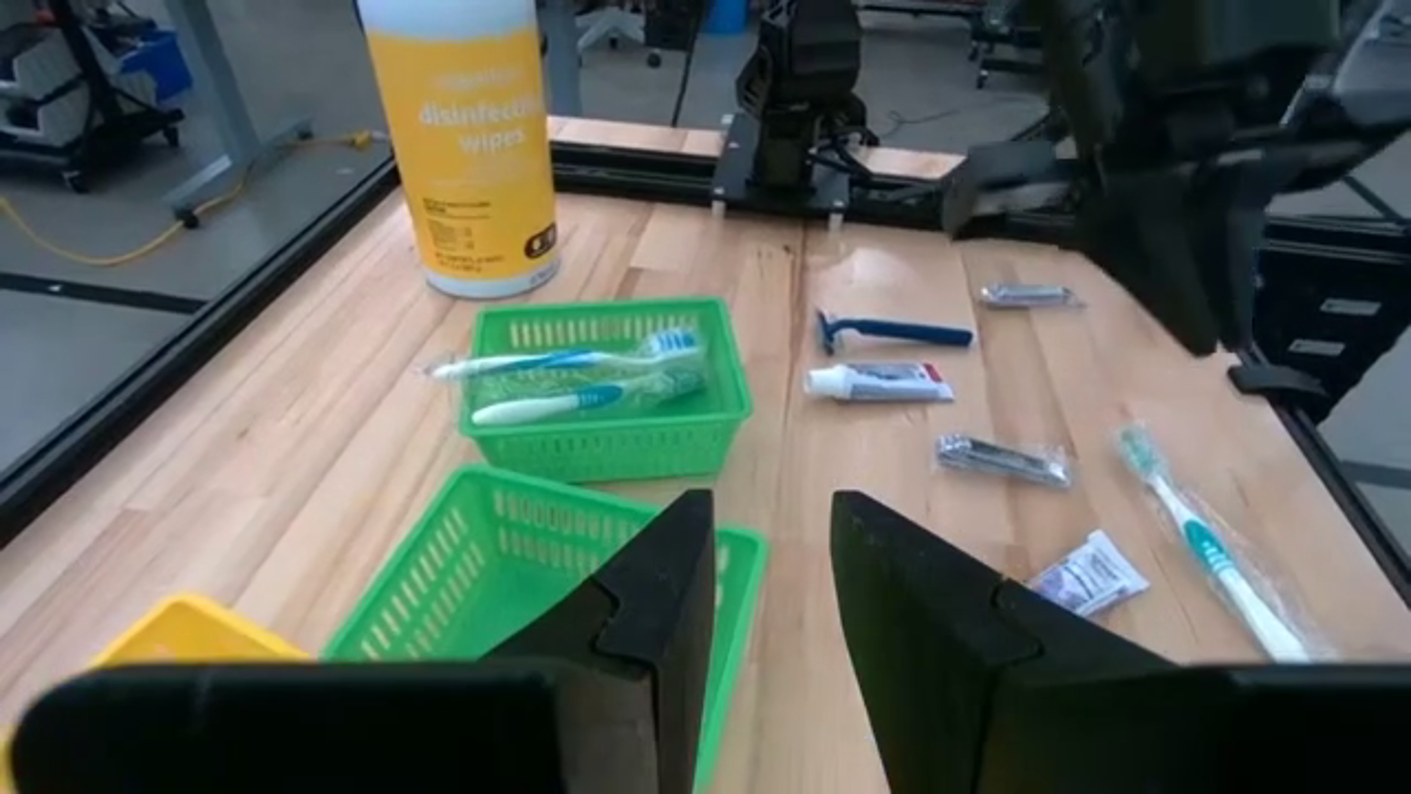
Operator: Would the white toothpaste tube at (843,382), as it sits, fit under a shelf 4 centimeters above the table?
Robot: yes
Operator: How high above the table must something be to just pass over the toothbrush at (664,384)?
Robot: 7.2 centimeters
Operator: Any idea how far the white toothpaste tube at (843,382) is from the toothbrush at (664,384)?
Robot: 11.6 centimeters
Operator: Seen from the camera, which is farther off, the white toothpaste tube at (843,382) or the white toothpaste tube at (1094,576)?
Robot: the white toothpaste tube at (843,382)
